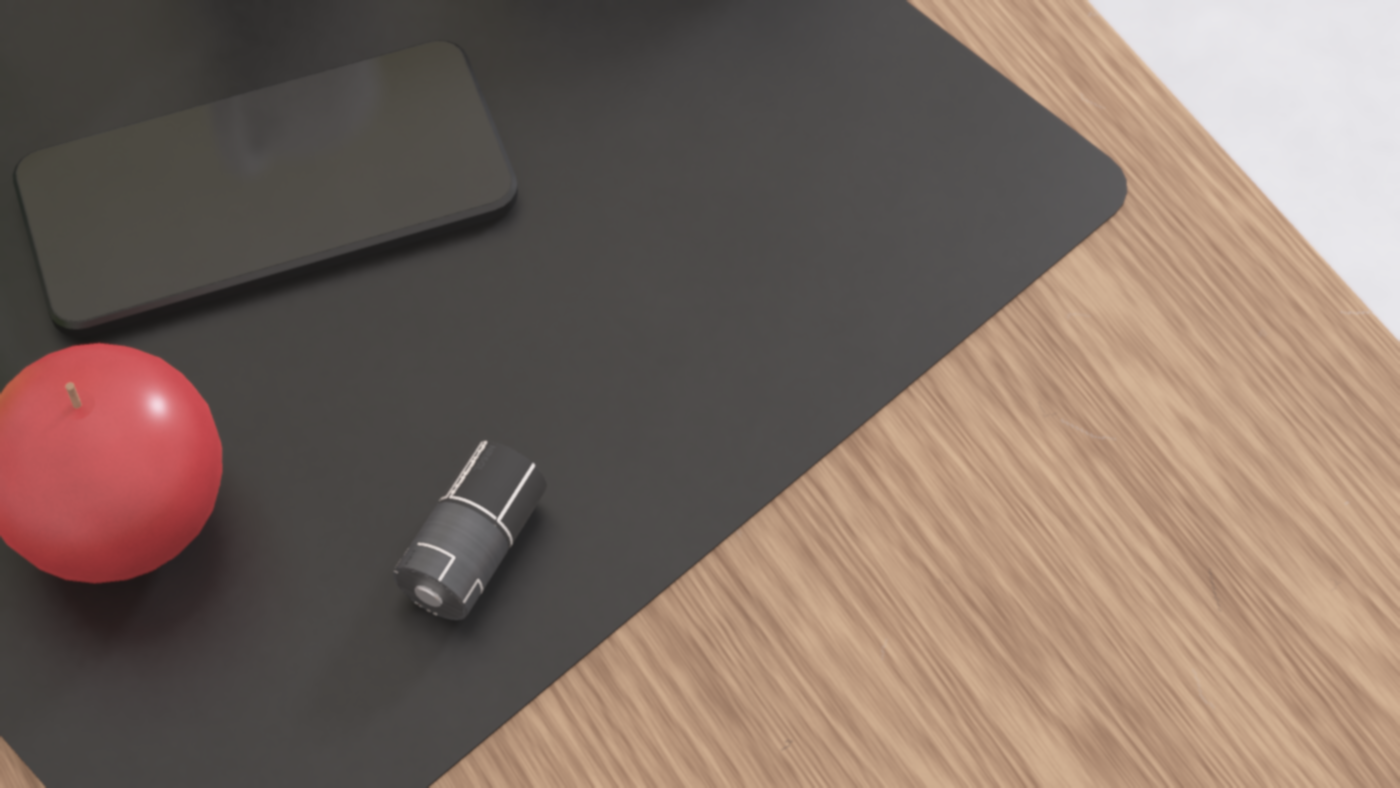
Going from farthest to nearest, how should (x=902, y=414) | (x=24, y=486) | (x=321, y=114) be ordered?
(x=321, y=114), (x=902, y=414), (x=24, y=486)

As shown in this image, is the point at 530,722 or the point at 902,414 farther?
the point at 902,414

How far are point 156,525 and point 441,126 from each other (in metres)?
0.192

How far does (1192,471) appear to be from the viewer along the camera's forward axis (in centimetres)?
82.8

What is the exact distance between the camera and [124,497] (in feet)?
2.498

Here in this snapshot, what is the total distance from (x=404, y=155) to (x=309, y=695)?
0.198 m

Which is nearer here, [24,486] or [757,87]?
[24,486]

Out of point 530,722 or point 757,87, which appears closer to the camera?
point 530,722

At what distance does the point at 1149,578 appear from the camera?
2.651ft

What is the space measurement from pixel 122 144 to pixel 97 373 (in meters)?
0.142

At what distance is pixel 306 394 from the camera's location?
0.845m

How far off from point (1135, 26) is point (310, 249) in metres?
1.379

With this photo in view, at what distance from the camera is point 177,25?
3.046 feet

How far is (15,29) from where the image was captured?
928mm

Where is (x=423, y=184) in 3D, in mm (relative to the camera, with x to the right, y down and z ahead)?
(-93, -70, 880)

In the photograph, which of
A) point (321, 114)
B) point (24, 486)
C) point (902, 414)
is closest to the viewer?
point (24, 486)

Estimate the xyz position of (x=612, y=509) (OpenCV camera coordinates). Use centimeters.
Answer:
(-2.7, 3.6, 82.1)

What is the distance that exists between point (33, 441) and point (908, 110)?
0.322m

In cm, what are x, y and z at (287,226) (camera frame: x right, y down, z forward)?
(-13.7, -5.6, 87.1)

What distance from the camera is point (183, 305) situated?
0.860 meters

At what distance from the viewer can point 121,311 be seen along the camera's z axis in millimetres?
853

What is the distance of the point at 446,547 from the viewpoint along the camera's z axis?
785mm

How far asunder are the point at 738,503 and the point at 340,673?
0.441 ft
